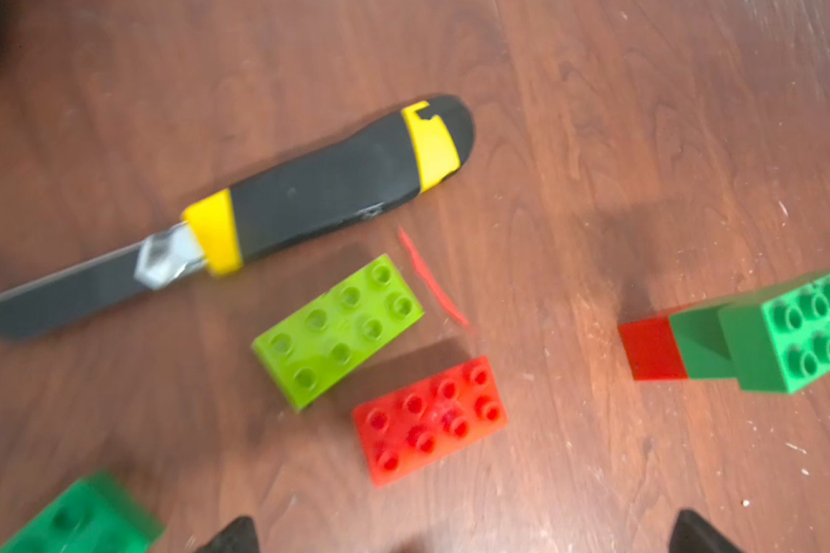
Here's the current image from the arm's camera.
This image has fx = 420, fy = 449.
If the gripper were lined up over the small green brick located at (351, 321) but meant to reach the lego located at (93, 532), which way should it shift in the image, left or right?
left
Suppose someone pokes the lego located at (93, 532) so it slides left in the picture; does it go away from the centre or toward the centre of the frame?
away from the centre
